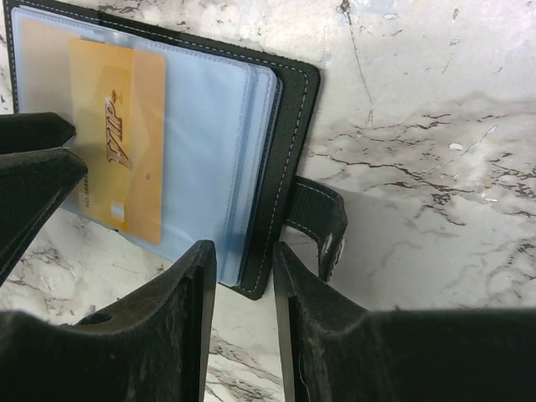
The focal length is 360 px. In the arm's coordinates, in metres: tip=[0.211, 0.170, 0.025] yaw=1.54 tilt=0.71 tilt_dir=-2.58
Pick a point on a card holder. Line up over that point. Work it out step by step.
Card holder: pixel (232, 140)
Going straight down, the gripper lands at: (247, 245)
Error right in the picture ≈ -0.003 m
Error up in the picture ≈ 0.045 m
Picture right, in the arm's axes = (cos(yaw), sin(yaw)) = (cos(1.54), sin(1.54)) = (0.031, 1.000)
Picture up, in the arm's axes = (-sin(yaw), cos(yaw)) = (-1.000, 0.031)
Move = error right × picture right + error up × picture up = -0.003 × (0.031, 1.000) + 0.045 × (-1.000, 0.031) = (-0.045, -0.002) m
Goal = tip + move = (0.211, 0.170) + (-0.045, -0.002) = (0.166, 0.168) m
Length of the move = √((-0.045)² + (-0.002)²) = 0.045 m
Already lined up (within 0.02 m)? 0.045 ≥ 0.02, so no
